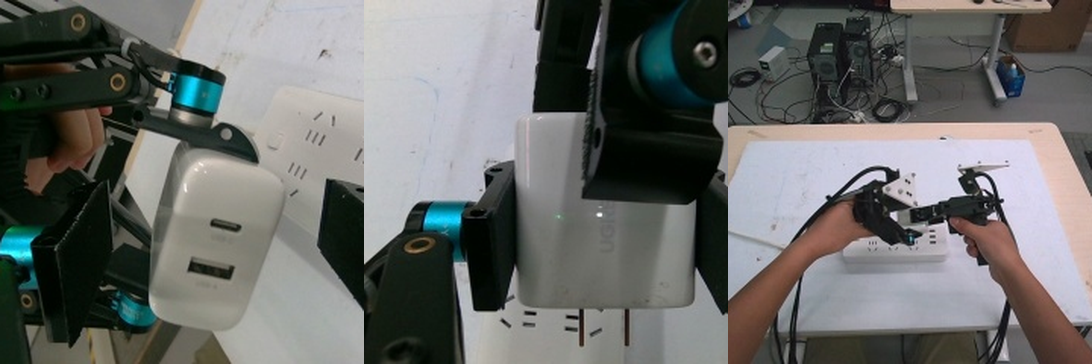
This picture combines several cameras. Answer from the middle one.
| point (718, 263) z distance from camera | 68 mm |
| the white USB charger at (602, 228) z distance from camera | 76 mm |
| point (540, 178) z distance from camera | 77 mm |
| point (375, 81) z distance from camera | 326 mm |
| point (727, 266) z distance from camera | 64 mm |
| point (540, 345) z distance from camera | 190 mm |
